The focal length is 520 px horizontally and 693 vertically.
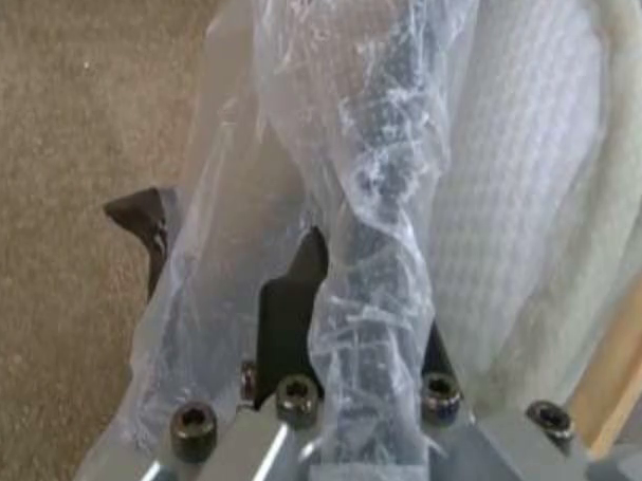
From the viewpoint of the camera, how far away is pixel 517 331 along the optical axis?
0.475ft

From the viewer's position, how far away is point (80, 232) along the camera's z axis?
0.398m

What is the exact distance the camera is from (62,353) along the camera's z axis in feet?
1.152

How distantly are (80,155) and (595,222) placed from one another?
39.7cm

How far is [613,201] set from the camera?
14.9 centimetres

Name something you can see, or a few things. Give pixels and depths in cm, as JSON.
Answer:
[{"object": "slippers", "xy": [542, 208], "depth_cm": 14.8}]

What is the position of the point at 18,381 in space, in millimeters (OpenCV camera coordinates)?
(-202, 70, 329)

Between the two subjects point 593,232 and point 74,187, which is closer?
point 593,232

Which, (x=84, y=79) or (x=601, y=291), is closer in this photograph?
(x=601, y=291)

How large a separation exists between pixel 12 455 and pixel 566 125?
33.2 centimetres

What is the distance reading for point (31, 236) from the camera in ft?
1.233

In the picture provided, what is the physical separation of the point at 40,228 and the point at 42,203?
0.018 meters

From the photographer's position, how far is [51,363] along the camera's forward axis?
34.4 cm

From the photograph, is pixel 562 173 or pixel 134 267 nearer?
pixel 562 173

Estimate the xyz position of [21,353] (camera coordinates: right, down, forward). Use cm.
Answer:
(-20.4, 5.8, 33.8)

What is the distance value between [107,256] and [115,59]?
0.169m

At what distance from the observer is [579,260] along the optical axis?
0.482 ft

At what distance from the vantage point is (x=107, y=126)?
45.3 cm
